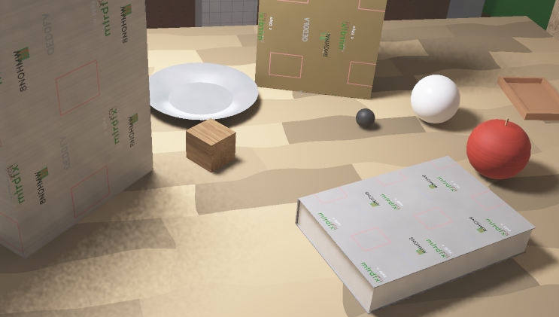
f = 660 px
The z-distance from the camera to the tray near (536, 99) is 99.3 cm.
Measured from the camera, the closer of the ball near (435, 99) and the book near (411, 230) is the book.
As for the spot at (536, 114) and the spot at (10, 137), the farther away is the spot at (536, 114).
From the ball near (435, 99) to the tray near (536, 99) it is 21.4 cm.
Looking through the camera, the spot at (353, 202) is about 70.5 cm away.
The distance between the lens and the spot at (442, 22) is 121.8 cm.
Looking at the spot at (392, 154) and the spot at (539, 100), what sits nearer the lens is the spot at (392, 154).
